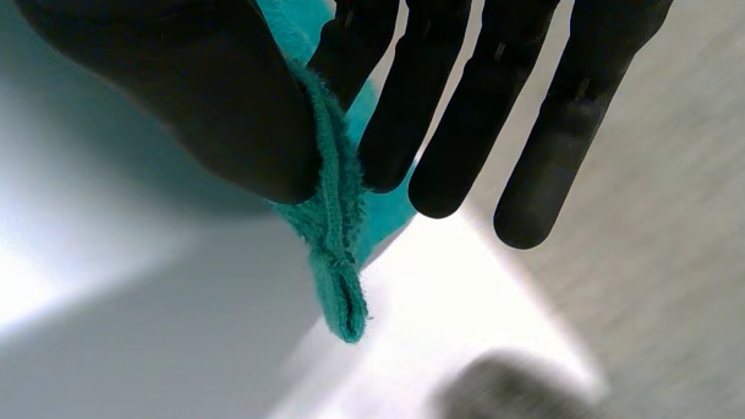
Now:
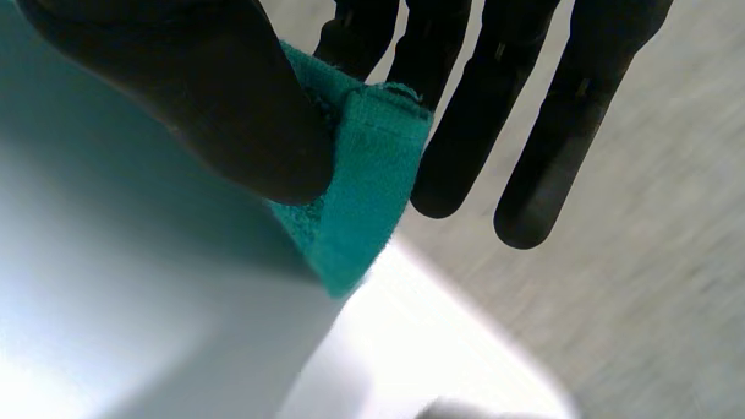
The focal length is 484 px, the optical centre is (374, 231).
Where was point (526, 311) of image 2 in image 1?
[574, 285]
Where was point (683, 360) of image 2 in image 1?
[726, 358]
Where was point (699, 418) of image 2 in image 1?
[730, 417]
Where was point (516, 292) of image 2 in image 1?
[567, 265]
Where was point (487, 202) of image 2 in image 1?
hidden
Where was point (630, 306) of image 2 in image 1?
[683, 297]
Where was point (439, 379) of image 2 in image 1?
[487, 333]
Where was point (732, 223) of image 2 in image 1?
out of view
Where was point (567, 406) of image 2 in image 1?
[598, 383]
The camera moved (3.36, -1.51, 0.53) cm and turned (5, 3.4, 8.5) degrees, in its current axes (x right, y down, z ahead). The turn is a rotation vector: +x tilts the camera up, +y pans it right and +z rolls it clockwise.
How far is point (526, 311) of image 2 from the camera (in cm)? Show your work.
Match in image 1: (574, 285)
Lens distortion: small
With the camera's turn undone = (574, 285) rotated by (-5, -3.4, -8.5) degrees = (552, 299)
Shift in x = 552 − 526 = 26 px
Pixels from centre = 552 − 374 = 178 px
Depth = (focal length × move right − pixels from centre × move ahead) ÷ shift = (484 × 3.36 − 178 × 0.53) ÷ 26 = (1626.24 − 94.34) ÷ 26 = 1531.9 ÷ 26 = 58.9 cm
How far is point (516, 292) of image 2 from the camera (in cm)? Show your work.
Match in image 1: (567, 265)
Lens distortion: small
With the camera's turn undone = (567, 265) rotated by (-5, -3.4, -8.5) degrees = (542, 280)
Shift in x = 542 − 516 = 26 px
Pixels from centre = 542 − 374 = 168 px
Depth = (focal length × move right − pixels from centre × move ahead) ÷ shift = (484 × 3.36 − 168 × 0.53) ÷ 26 = (1626.24 − 89.04) ÷ 26 = 1537.2 ÷ 26 = 59.1 cm
